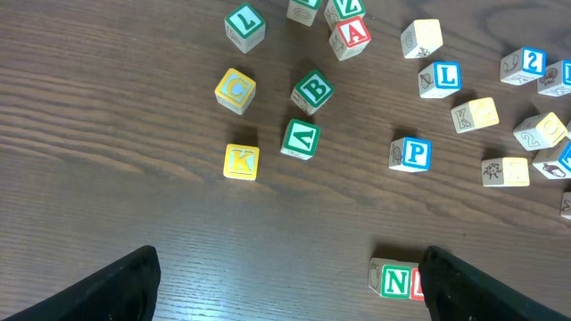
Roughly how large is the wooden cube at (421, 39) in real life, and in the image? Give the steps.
Real span ≈ 4.0 cm
Edge pixels: (418, 19), (424, 56)
Apparent span = sqrt((424 - 418)^2 + (56 - 19)^2) = 37 px
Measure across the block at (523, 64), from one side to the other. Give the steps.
Real span ≈ 4.0 cm
Edge pixels: (523, 47), (523, 83)
Apparent span = 83 - 47 = 36 px
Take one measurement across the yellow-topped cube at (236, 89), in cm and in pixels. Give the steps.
Real span ≈ 3.4 cm
Edge pixels: (226, 106), (245, 76)
Apparent span = sqrt((245 - 226)^2 + (106 - 76)^2) = 36 px
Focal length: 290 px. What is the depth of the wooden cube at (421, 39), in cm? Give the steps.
Depth = focal length * real span / apparent span = 290 * 4.0 / 37 = 31.4 cm
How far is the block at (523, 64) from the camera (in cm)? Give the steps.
Depth = focal length * real span / apparent span = 290 * 4.0 / 36 = 32.2 cm
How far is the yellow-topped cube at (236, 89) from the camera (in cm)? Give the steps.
Depth = focal length * real span / apparent span = 290 * 3.4 / 36 = 27.4 cm
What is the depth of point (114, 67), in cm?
29.2
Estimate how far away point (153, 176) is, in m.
0.285
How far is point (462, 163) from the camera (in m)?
0.330
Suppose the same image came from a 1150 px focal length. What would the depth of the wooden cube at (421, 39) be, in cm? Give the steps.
Depth = focal length * real span / apparent span = 1150 * 4.0 / 37 = 124.3 cm
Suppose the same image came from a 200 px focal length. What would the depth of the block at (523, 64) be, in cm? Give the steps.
Depth = focal length * real span / apparent span = 200 * 4.0 / 36 = 22.2 cm
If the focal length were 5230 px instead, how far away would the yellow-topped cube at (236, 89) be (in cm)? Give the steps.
Depth = focal length * real span / apparent span = 5230 * 3.4 / 36 = 493.9 cm
